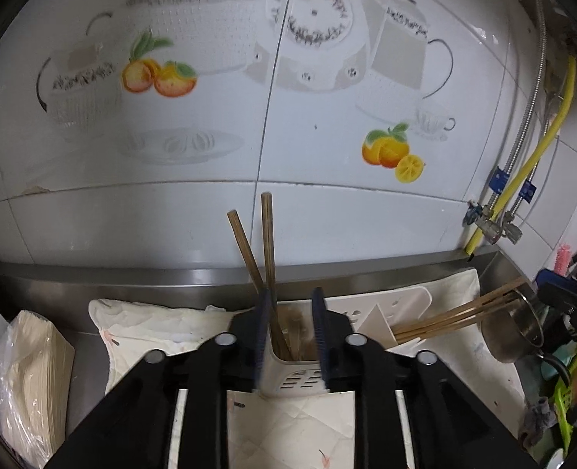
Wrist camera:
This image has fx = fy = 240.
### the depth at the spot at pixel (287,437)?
20.6 cm

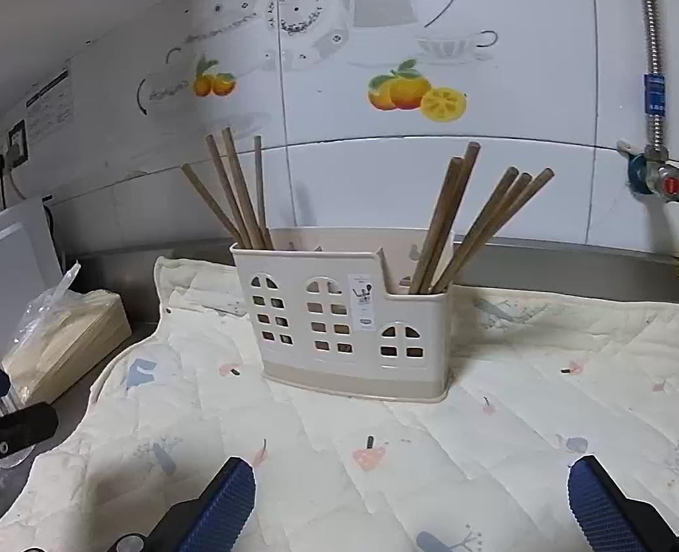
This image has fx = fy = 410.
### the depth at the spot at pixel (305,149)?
45.0 cm

